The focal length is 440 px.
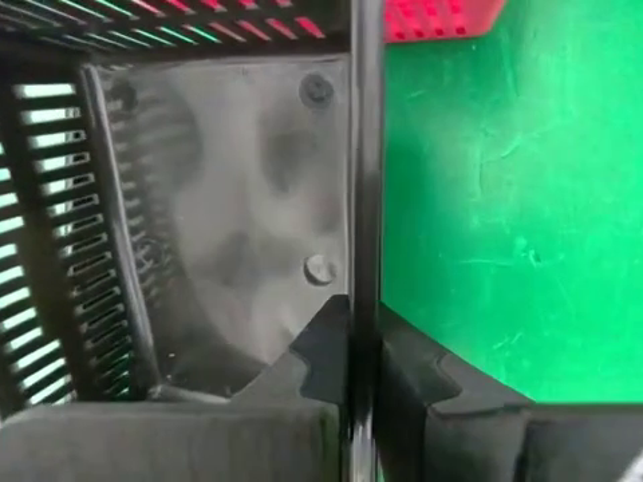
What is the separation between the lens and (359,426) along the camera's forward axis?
0.083 meters

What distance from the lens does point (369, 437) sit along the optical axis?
85 millimetres

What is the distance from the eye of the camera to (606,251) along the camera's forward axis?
0.143 m

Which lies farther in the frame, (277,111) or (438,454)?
(277,111)

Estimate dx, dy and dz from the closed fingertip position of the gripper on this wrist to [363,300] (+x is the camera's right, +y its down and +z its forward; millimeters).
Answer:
(-1, -9, -31)

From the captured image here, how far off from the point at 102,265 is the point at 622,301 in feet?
0.604

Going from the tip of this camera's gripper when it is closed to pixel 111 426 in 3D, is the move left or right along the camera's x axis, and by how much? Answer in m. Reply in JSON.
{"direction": "left", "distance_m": 0.026}

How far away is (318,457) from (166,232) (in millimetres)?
147

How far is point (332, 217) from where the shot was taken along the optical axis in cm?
15.3

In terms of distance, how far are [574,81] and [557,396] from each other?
0.107 metres

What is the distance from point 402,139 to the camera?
167mm

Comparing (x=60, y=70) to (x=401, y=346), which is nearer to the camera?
(x=401, y=346)

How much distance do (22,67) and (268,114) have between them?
7.9 cm

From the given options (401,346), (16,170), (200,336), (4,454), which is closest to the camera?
(4,454)

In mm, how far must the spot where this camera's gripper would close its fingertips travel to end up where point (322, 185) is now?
58

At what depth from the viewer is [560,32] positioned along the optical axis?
149 mm

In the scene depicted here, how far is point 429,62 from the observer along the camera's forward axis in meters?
0.164

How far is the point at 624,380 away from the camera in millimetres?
140

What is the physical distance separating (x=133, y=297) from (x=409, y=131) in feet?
0.422

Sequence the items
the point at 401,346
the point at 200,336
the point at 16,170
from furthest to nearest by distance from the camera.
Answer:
1. the point at 200,336
2. the point at 16,170
3. the point at 401,346

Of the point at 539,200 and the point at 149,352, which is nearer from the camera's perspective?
the point at 539,200

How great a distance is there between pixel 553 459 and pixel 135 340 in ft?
0.570

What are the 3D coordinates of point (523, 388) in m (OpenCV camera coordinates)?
(0.070, 0.052, 0.151)

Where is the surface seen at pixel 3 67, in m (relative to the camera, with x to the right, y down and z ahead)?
(-0.098, -0.053, 0.131)

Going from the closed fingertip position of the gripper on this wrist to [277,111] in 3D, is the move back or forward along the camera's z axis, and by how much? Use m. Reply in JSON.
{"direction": "forward", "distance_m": 0.038}

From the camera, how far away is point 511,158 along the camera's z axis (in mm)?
154

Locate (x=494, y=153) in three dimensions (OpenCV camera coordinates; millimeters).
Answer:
(62, -31, 156)
